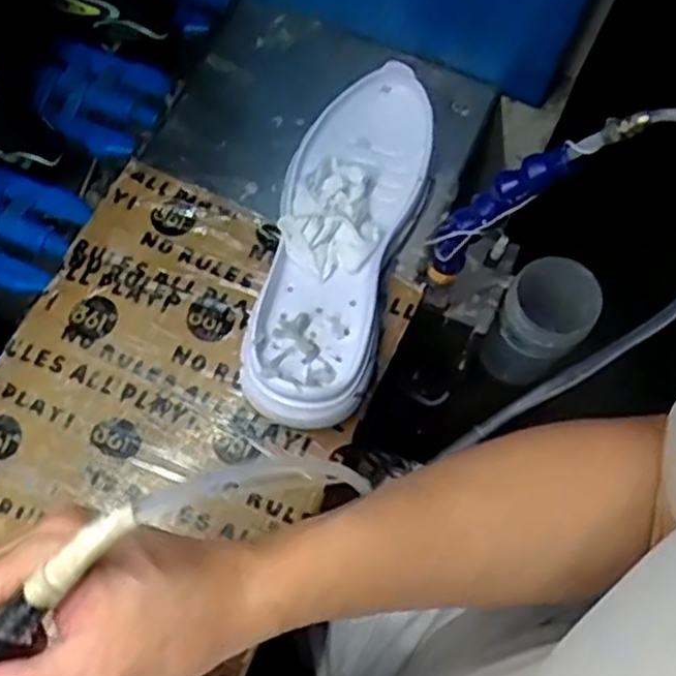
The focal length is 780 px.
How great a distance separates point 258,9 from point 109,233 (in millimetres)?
270

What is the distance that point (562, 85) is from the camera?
25.90 inches

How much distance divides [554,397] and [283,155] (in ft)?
0.920

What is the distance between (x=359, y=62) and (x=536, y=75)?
0.145m

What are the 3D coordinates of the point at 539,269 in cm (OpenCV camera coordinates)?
(16.5, -5.6, 64.3)

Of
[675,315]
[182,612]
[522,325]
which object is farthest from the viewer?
[522,325]

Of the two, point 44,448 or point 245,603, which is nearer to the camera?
point 245,603

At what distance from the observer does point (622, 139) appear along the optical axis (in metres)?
0.446

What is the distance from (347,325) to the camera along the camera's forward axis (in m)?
0.537

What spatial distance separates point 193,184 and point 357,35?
0.714 feet

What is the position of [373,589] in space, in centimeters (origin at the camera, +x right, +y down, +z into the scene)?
(1.6, 11.1, 34.0)

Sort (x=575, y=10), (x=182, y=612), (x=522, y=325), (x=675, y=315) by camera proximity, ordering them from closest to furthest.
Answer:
(x=182, y=612), (x=675, y=315), (x=575, y=10), (x=522, y=325)

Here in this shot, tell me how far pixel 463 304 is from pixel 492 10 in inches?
8.66

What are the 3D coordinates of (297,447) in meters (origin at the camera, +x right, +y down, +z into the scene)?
(-0.028, 0.074, 0.521)

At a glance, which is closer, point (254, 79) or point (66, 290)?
point (66, 290)

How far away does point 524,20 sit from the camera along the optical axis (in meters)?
0.556

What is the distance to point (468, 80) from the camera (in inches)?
25.38

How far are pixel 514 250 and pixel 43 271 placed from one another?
0.377m

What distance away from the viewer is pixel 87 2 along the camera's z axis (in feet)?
2.090

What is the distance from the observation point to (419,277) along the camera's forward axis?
0.585 meters

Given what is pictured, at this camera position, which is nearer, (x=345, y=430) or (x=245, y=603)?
(x=245, y=603)

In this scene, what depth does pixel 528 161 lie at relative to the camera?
48.2cm

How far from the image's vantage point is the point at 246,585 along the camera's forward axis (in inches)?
12.36
